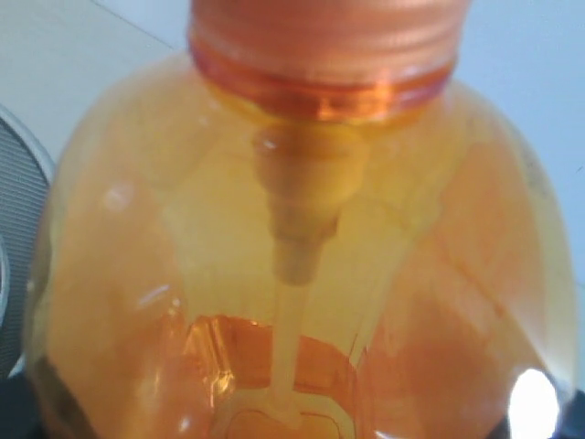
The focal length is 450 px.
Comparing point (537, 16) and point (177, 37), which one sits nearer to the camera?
point (537, 16)

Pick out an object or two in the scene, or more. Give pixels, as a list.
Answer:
- bottle (292, 237)

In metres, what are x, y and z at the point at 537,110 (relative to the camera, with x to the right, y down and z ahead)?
(0.197, -0.072, 0.364)

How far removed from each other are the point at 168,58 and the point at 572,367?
17.58 inches

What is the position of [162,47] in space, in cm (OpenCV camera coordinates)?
(-12.4, -14.8, 43.7)

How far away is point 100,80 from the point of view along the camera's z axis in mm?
373

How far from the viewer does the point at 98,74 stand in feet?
1.234

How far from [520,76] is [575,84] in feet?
0.128

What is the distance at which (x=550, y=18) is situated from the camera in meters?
0.323

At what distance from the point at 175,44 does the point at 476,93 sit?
10.96 inches

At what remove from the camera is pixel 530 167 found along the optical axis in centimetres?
40.1

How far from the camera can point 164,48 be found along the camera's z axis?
0.437 m

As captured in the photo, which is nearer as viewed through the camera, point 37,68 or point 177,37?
point 37,68

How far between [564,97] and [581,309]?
0.689 ft

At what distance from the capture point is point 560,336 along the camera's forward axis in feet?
1.302

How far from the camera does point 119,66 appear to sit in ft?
1.292

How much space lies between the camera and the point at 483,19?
33.7cm
